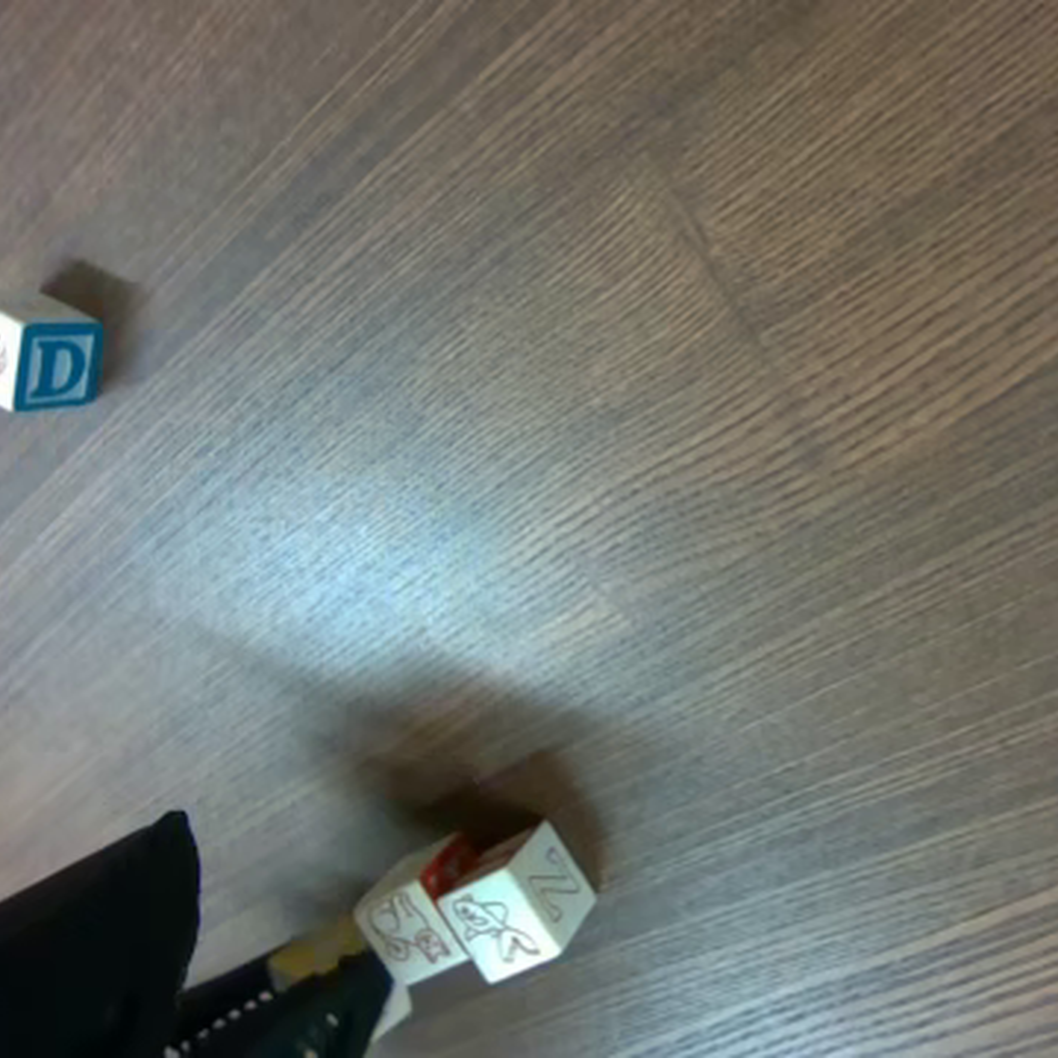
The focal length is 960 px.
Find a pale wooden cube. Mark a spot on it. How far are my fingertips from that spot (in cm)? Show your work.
Where the fingertips would meet: at (656, 877), depth ≈ 9.5 cm
Pale wooden cube: at (521, 900), depth ≈ 27.4 cm
Forward = object depth - fingertip depth = 27.4 - 9.5 = 17.9 cm
Right of the fingertips ≈ -3.9 cm
Down from the fingertips ≈ 7.3 cm
Straight-line distance = √(forward² + right² + down²) = √(17.9² + (-3.9)² + 7.3²) = 19.7 cm
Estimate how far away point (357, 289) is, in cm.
28.4
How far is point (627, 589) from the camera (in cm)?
27.5
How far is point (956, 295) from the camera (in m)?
0.23
